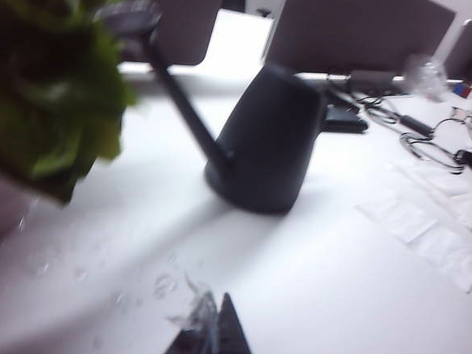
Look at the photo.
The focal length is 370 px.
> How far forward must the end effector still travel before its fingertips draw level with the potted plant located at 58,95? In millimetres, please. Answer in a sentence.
The potted plant located at 58,95 lies ahead of the gripper tips, along the gripper axis, by 108 mm.
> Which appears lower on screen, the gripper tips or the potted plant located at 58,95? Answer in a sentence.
In the photo, the gripper tips appear lower than the potted plant located at 58,95.
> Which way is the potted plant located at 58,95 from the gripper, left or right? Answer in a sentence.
The potted plant located at 58,95 is positioned to the gripper's left.
